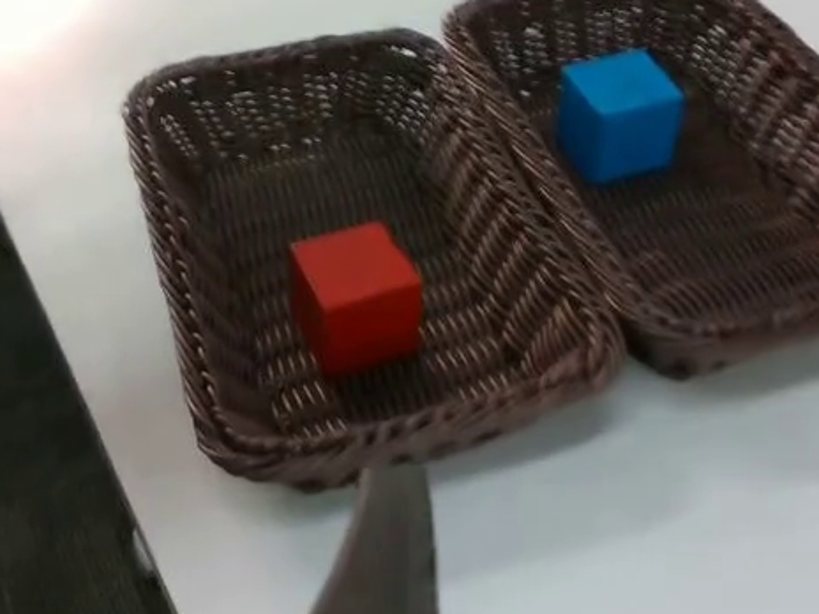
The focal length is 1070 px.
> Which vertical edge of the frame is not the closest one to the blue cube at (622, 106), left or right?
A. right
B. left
B.
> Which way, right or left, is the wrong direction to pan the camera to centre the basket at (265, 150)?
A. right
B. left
A.
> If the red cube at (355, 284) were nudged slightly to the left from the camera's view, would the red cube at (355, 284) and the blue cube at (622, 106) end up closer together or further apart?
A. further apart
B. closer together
A.
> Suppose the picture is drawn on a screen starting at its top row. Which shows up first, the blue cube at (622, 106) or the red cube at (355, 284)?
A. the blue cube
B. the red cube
A.
